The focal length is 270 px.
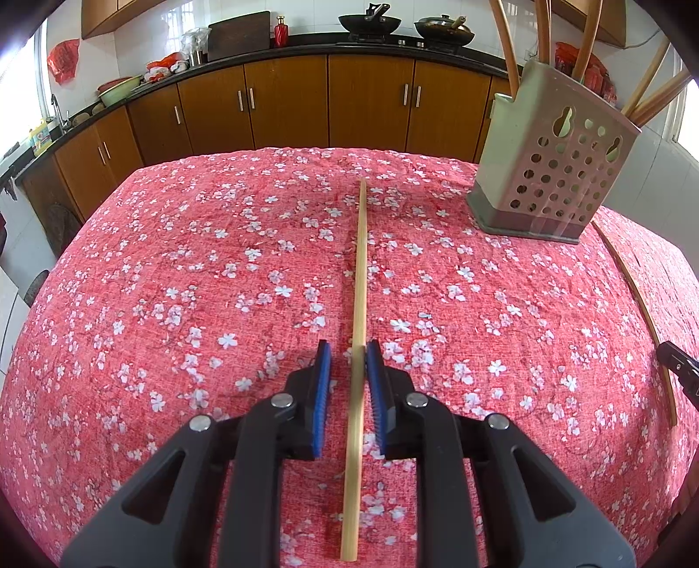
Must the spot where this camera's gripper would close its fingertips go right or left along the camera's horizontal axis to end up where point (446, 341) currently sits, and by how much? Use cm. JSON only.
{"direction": "right", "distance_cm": 5.1}

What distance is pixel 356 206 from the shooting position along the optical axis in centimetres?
20.5

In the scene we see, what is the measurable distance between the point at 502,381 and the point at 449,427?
0.074m

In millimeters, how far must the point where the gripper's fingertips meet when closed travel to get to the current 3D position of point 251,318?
55

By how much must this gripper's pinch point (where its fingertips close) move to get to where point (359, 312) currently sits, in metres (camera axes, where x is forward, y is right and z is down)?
(0.008, 0.006, -0.021)

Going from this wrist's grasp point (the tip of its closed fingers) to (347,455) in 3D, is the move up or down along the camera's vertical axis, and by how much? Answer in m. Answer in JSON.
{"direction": "down", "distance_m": 0.036}

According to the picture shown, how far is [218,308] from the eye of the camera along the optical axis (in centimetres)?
14.1

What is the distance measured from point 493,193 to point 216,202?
0.229m

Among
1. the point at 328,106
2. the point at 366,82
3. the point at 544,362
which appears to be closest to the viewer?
the point at 544,362

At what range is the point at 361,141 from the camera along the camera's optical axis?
1.142 meters

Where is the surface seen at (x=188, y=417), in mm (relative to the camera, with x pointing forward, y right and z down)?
(101, -77, 64)

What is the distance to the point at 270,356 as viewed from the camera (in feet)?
0.409

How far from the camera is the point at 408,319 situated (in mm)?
141

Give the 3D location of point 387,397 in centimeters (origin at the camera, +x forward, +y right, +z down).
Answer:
(7.9, 1.2, 3.5)

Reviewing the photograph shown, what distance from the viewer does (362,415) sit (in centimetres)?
10.8

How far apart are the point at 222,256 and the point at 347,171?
143 mm

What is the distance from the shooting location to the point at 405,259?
169 mm

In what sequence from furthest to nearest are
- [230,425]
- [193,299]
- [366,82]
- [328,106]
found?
[328,106]
[366,82]
[193,299]
[230,425]

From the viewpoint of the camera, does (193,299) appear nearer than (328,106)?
Yes

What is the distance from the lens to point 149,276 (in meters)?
0.155

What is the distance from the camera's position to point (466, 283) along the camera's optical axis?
0.518ft

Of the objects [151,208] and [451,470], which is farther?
[151,208]

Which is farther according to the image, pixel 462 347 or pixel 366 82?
pixel 366 82

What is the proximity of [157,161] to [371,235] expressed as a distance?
5.313 feet

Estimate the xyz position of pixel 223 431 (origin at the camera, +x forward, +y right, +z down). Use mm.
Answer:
(66, -38, 44)

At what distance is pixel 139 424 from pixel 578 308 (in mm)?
290

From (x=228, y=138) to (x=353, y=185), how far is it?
4.057ft
